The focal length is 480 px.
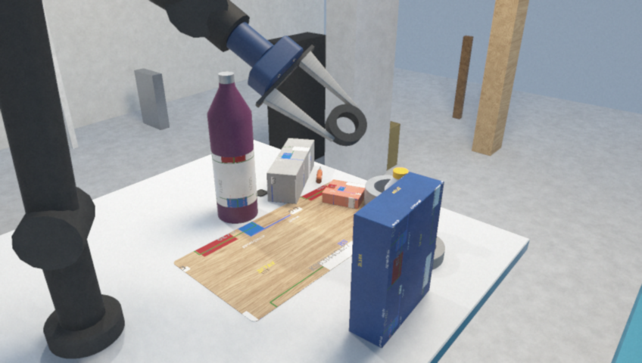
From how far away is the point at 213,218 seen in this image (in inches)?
40.95

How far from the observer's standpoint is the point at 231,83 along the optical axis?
0.918 metres

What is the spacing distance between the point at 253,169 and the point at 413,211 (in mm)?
436

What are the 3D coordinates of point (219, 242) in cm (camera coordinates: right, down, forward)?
(-20.3, 12.1, 95.8)

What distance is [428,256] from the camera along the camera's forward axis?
777 mm

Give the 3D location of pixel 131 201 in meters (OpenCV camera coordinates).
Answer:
(-0.436, 0.046, 1.107)

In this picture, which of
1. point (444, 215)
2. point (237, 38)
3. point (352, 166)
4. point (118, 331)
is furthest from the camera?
point (352, 166)

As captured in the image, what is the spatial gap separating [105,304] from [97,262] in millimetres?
178

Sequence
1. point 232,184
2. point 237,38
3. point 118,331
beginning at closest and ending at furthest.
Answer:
point 237,38
point 118,331
point 232,184

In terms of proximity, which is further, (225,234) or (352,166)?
(352,166)

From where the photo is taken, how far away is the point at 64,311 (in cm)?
68.0

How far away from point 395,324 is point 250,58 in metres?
0.448

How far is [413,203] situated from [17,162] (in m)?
0.507

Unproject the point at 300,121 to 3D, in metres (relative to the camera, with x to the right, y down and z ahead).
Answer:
(-0.029, -0.083, 0.665)

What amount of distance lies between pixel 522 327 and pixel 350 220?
1.370 metres

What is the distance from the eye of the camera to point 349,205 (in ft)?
3.542

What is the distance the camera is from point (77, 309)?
0.681 metres

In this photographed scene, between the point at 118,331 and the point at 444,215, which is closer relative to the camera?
the point at 118,331

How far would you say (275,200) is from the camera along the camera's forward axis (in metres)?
1.102

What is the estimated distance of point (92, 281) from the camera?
68.9cm

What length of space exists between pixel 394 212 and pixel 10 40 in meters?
0.493

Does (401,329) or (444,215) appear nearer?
(401,329)

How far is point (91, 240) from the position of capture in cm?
96.6
